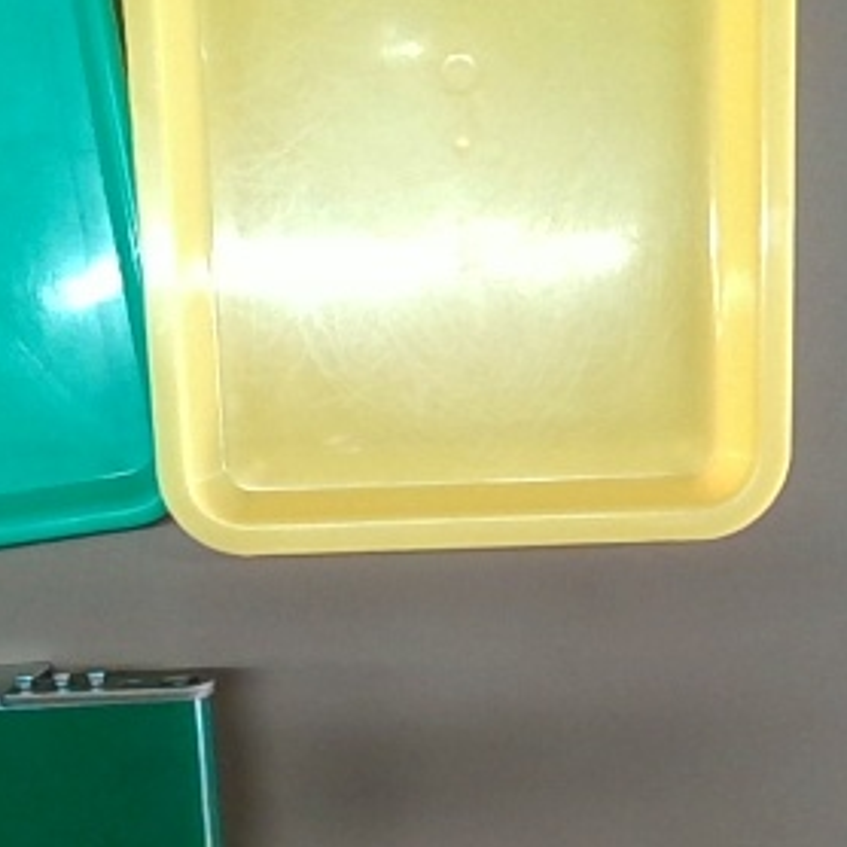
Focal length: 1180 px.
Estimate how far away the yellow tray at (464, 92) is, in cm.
47.6
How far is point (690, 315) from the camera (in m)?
0.51
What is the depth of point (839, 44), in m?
0.49
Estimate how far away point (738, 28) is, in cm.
47.7
